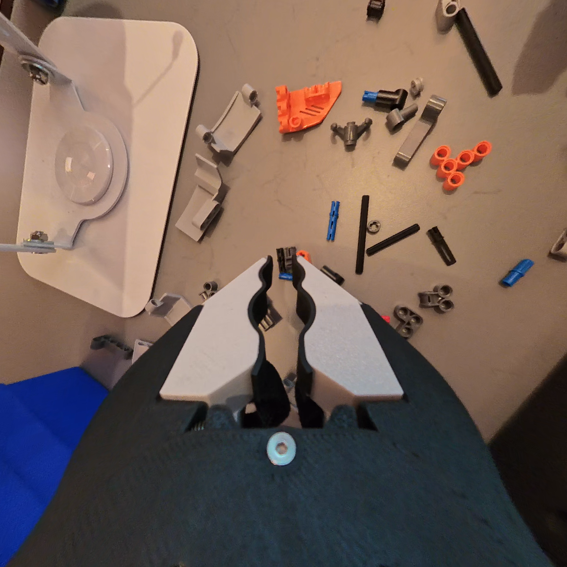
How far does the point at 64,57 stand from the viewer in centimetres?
20.1

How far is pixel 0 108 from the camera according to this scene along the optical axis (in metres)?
0.23

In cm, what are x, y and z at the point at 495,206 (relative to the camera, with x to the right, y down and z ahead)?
(11.5, -4.2, 12.9)

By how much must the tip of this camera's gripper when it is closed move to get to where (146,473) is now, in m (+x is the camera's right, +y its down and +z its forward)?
(-0.026, 0.052, -0.106)

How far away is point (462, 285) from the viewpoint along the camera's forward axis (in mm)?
136

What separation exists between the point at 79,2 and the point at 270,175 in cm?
22.9

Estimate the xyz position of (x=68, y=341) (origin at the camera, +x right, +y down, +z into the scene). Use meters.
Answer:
(-0.207, 0.056, 0.230)

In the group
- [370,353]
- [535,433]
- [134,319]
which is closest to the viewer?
[370,353]

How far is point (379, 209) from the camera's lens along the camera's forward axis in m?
0.15

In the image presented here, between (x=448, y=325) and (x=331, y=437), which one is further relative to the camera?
(x=448, y=325)

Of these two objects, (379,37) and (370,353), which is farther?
(379,37)

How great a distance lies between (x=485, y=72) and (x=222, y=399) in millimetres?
194

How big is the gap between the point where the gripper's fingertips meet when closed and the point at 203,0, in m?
0.19

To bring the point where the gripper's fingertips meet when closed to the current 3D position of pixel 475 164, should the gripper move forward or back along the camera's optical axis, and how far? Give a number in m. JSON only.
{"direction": "back", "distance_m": 0.022}

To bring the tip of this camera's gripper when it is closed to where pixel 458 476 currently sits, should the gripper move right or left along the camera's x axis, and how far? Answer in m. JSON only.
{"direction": "right", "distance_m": 0.036}

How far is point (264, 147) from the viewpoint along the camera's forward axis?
6.41 inches

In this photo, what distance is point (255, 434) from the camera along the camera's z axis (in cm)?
5.2

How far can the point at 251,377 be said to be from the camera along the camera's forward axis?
69mm

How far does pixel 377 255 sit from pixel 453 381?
0.09 meters

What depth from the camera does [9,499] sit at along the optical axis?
125 millimetres

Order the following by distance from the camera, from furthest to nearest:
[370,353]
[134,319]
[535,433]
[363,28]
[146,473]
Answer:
[134,319] → [363,28] → [535,433] → [370,353] → [146,473]

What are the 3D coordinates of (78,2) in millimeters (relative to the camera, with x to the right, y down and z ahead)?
(-170, -233, 197)

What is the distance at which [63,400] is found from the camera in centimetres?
18.9

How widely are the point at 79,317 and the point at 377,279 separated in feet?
0.86

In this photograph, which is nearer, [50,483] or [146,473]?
[146,473]

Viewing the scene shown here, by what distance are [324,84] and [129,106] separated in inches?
6.07

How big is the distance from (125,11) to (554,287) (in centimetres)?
34.6
